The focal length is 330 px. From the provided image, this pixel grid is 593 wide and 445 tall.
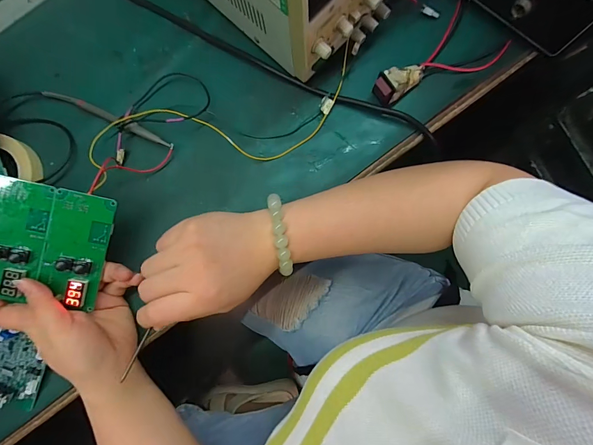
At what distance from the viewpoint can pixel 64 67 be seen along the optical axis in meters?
0.38

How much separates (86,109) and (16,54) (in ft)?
0.35

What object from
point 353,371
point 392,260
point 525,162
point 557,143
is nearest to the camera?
point 353,371

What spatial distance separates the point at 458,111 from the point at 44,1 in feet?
1.63

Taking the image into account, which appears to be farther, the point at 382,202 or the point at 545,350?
the point at 382,202

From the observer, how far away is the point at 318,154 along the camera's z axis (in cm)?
35.1

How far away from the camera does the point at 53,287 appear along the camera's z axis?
29.1 cm

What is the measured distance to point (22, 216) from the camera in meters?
0.28

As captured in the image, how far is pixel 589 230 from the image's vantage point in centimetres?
19.1

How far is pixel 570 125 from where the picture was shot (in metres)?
0.62

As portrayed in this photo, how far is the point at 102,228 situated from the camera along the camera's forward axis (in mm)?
296

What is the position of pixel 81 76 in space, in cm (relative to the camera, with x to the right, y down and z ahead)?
(-24.7, -16.8, 37.3)

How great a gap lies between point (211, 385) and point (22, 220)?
64.2 centimetres

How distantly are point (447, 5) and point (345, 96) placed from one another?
0.501 ft

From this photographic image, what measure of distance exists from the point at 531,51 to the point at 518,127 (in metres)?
0.51

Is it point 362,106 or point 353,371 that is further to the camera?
point 362,106

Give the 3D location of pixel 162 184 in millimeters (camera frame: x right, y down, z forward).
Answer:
(-146, -41, 354)

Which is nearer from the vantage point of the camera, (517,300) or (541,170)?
(517,300)

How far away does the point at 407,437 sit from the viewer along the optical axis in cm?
18.3

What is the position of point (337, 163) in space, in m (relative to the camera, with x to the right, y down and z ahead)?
(0.044, -0.063, 0.349)

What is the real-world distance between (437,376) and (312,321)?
0.996ft

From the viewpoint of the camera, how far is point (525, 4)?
31.1 centimetres

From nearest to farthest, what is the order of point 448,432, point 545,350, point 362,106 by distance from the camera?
point 545,350 < point 448,432 < point 362,106
